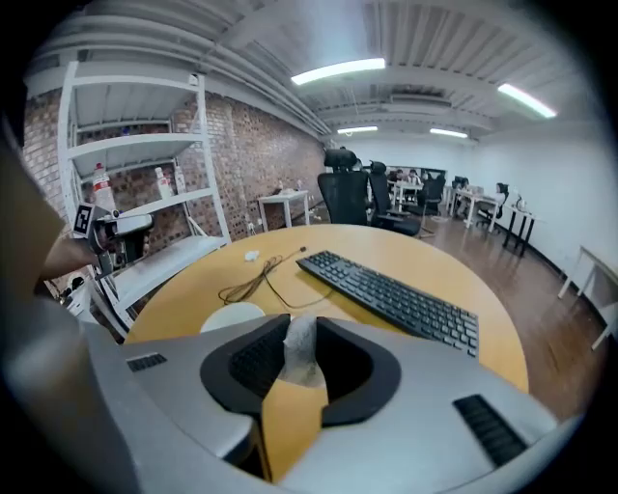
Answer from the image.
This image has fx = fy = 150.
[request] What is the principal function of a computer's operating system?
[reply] An operating system manages a computer's hardware and software resources and allows programs to run.
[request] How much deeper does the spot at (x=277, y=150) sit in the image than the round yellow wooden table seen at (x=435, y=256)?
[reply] 2.132 m
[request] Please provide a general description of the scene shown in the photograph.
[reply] The photograph shows an office-like room viewed through a wide-angle lens, with a gripper in the foreground above a round table holding a keyboard and a cable. A white shelving unit with bottles stands to the left, while office chairs and desks occupy the background. Bright ceiling lights illuminate the room.
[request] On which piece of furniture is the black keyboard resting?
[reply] The round table
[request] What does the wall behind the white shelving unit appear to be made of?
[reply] The wall appears to be made of brick.
